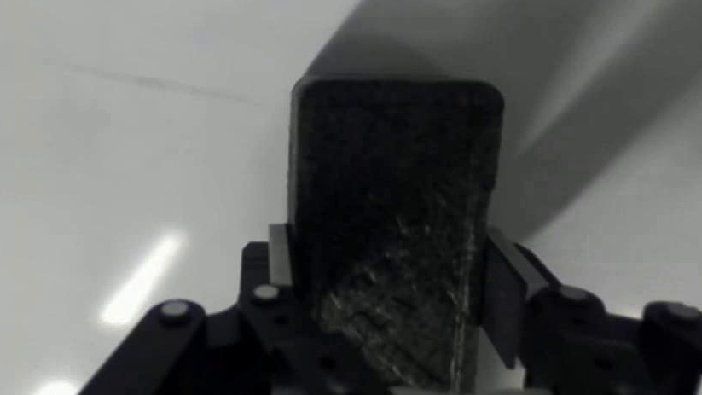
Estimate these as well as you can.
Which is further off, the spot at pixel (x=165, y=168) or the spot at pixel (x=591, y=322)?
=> the spot at pixel (x=165, y=168)
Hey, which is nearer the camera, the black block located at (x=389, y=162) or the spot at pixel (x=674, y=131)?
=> the black block located at (x=389, y=162)
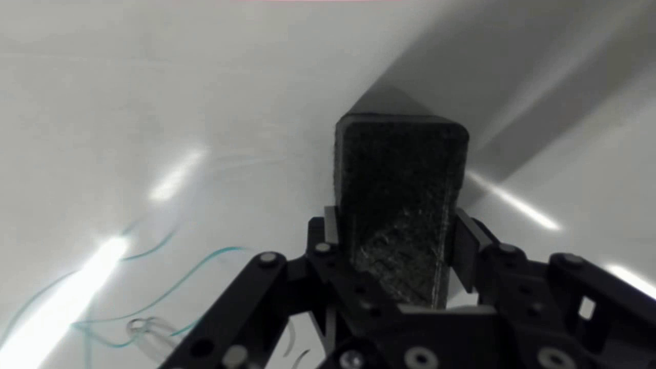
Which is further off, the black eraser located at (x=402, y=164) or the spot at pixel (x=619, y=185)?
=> the spot at pixel (x=619, y=185)
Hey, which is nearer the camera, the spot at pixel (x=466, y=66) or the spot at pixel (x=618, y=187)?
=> the spot at pixel (x=466, y=66)
